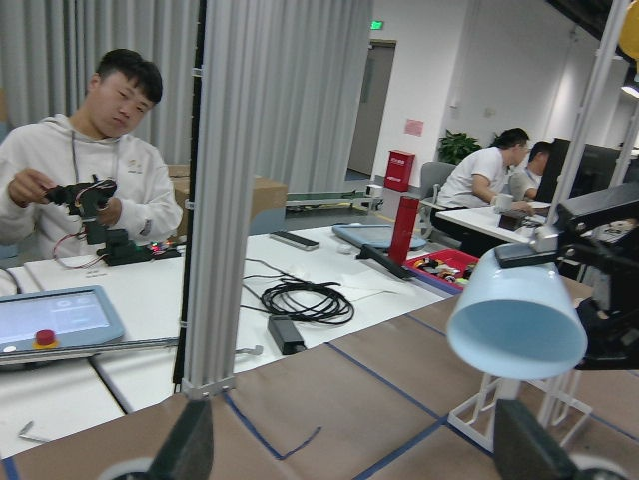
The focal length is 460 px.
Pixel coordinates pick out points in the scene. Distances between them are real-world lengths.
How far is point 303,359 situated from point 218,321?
16.3 cm

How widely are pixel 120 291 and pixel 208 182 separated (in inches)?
18.79

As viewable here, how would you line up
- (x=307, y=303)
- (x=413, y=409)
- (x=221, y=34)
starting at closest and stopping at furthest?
(x=221, y=34), (x=413, y=409), (x=307, y=303)

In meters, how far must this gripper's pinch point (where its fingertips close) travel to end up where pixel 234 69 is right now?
0.39

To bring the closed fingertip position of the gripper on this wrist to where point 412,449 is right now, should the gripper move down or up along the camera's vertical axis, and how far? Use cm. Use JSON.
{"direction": "down", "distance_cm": 18.4}

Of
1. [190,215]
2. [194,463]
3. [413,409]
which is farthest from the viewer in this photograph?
[413,409]

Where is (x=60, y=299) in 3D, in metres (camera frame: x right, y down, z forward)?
(-0.464, 0.106, 0.812)

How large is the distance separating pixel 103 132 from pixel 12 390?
2.158 ft

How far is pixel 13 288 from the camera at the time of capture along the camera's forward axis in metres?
0.83

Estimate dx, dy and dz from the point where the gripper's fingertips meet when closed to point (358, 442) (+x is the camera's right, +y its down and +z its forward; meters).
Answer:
(0.029, 0.175, 0.370)

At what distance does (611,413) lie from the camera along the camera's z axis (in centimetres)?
65.4

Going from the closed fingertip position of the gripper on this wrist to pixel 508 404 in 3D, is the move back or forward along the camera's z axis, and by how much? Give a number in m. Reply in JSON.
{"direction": "back", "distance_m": 0.022}

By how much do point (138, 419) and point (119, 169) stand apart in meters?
0.76

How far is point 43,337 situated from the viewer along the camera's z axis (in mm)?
692

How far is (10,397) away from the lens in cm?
58.2

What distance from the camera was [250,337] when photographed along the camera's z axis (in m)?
0.81

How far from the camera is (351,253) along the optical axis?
4.056 ft

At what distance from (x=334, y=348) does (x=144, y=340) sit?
29.5 cm

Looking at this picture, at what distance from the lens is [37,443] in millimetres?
492

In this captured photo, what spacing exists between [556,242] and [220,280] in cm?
35.2

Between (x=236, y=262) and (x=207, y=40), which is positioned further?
(x=236, y=262)

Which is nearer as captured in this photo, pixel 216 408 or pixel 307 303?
pixel 216 408

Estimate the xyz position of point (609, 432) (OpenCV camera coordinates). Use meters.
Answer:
(0.383, 0.259, 0.615)

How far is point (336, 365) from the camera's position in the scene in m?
0.66

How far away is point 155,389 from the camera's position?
0.65 m

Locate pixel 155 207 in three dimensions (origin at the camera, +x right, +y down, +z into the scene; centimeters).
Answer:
(-42.3, -8.0, 115.9)

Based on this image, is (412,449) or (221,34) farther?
(412,449)
